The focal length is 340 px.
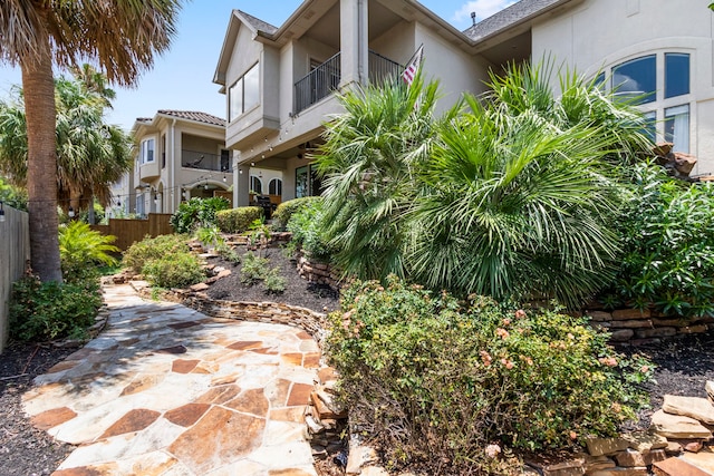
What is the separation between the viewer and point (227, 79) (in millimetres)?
14453

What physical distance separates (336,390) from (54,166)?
6.47 metres

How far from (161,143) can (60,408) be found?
64.7ft

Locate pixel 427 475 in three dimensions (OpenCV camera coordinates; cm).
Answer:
(42, 143, 204)

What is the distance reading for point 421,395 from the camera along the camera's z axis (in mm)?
2154

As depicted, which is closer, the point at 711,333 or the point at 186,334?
the point at 711,333

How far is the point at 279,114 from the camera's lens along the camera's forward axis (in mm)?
11586

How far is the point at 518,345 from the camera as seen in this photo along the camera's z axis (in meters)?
2.21

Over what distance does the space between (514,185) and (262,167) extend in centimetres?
1329

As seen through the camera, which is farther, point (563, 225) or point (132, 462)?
point (563, 225)

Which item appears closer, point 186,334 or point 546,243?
point 546,243

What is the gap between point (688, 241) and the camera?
3410 mm

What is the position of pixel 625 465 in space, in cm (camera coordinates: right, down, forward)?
(173, 147, 219)

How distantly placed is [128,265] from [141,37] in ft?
27.8

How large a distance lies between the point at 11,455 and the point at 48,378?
5.41 feet

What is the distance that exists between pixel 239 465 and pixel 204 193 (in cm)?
2020

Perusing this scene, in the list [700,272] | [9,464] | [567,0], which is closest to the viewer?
[9,464]

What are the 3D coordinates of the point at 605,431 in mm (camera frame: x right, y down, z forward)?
(1622, 1268, 2217)

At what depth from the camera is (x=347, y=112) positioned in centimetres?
559

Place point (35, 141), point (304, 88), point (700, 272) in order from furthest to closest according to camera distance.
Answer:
point (304, 88) > point (35, 141) > point (700, 272)

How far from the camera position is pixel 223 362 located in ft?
14.9

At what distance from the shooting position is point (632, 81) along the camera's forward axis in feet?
26.1

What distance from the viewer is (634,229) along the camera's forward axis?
140 inches
